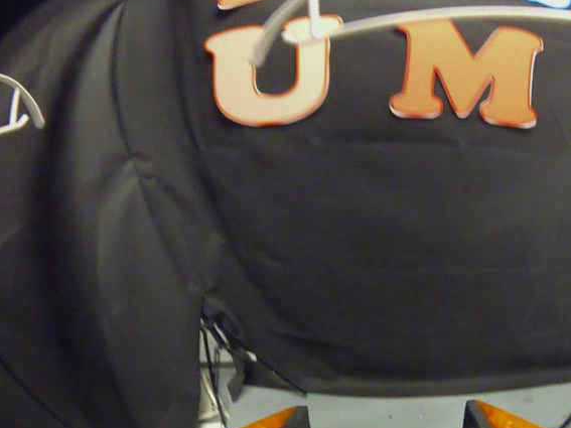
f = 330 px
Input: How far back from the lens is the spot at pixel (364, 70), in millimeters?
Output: Roughly 559 millimeters.
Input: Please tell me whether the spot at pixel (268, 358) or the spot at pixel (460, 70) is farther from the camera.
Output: The spot at pixel (268, 358).
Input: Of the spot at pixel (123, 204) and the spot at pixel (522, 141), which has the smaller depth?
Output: The spot at pixel (522, 141).
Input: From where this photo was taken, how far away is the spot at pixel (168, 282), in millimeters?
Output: Roughly 854 millimeters.
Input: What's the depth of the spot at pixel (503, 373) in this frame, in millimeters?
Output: Roughly 727 millimeters.
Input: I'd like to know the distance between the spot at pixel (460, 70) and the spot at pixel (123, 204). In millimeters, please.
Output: Roughly 829 millimeters.
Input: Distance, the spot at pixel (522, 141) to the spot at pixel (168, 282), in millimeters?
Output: Roughly 951 millimeters.
